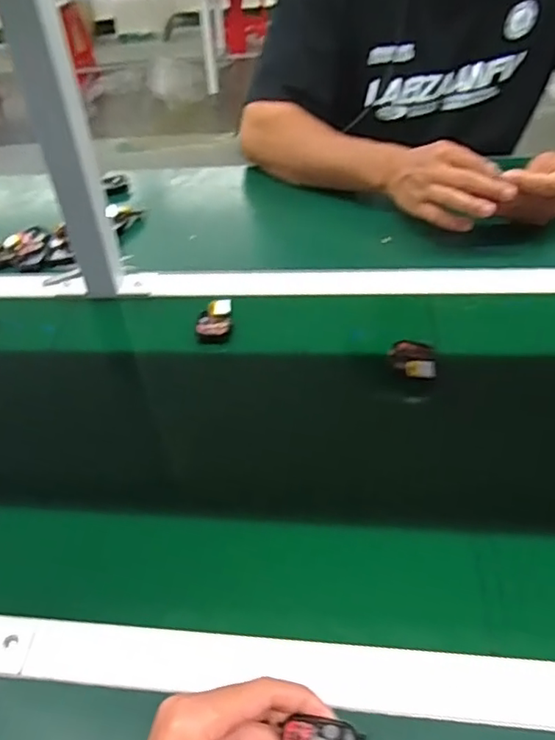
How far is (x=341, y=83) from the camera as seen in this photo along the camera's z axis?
886 millimetres

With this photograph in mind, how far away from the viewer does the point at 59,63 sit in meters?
0.53

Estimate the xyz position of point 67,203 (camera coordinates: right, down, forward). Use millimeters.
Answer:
(-220, -167, 594)

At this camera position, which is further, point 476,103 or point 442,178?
point 476,103

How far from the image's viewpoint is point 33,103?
53.1 centimetres

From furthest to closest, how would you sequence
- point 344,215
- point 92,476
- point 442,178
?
point 344,215 > point 92,476 > point 442,178

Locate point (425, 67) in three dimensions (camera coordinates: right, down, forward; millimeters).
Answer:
(199, -408, 873)

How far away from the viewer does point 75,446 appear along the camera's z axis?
74.6cm

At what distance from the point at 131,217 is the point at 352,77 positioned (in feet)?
1.23

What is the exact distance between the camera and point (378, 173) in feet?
2.46

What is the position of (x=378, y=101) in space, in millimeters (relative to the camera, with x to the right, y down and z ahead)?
(139, -378, 899)

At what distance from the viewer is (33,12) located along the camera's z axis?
19.43 inches

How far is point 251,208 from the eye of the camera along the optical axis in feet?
2.95

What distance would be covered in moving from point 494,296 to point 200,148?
214.4 cm

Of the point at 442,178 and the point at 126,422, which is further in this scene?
the point at 126,422

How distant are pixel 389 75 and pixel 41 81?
0.53 metres

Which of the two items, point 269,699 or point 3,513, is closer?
point 269,699

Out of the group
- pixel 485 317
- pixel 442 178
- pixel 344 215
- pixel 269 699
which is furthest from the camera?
pixel 344 215

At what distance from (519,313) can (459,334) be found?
6.4 centimetres

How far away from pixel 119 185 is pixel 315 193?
293 millimetres

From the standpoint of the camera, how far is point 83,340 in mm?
671

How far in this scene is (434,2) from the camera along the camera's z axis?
2.745 ft

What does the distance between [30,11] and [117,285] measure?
0.26m
